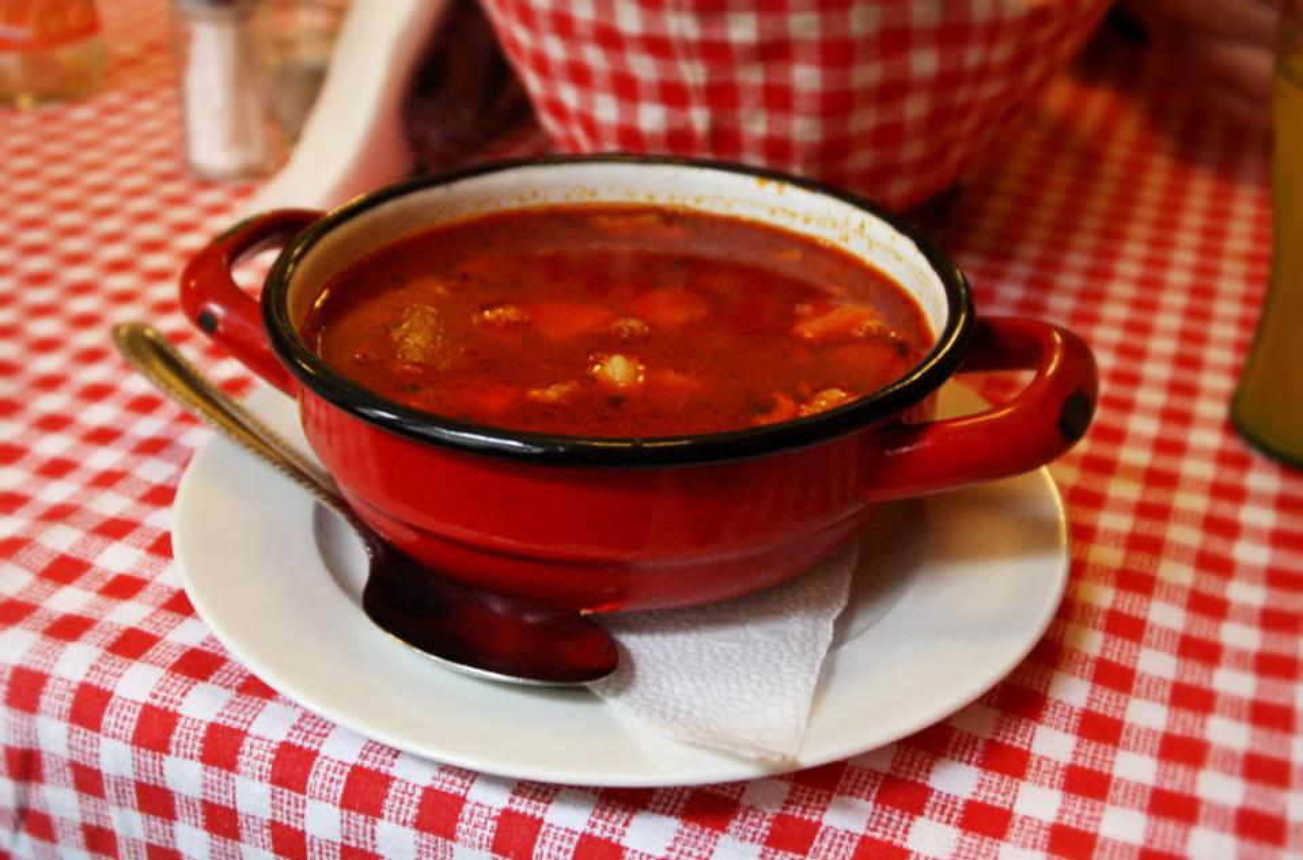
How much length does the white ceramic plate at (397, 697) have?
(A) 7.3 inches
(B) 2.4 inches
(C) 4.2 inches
A

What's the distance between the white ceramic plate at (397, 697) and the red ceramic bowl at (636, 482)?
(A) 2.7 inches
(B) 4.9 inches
A

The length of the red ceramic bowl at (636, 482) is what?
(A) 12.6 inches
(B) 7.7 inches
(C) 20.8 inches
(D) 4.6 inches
B

